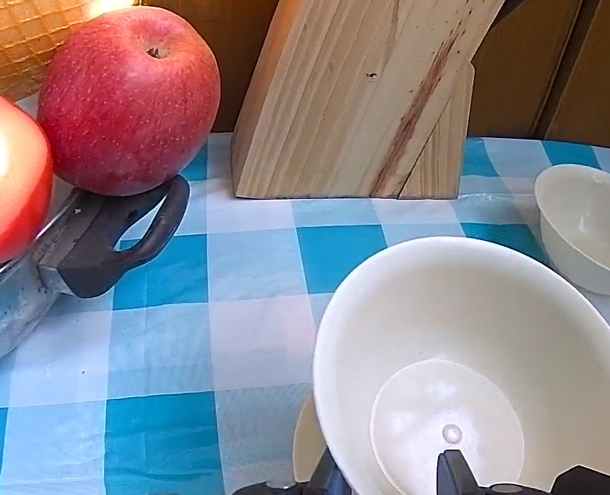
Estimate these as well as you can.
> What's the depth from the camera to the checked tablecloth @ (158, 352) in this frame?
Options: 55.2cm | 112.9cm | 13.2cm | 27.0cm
27.0cm
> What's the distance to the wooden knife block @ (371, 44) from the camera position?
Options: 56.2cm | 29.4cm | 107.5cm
29.4cm
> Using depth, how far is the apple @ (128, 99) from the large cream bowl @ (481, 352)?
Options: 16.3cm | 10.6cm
16.3cm
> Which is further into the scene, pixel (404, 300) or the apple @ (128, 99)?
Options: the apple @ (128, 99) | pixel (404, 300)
the apple @ (128, 99)
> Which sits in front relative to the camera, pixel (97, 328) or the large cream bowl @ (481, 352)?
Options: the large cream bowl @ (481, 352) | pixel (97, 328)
the large cream bowl @ (481, 352)
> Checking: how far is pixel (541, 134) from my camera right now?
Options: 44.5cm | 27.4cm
44.5cm
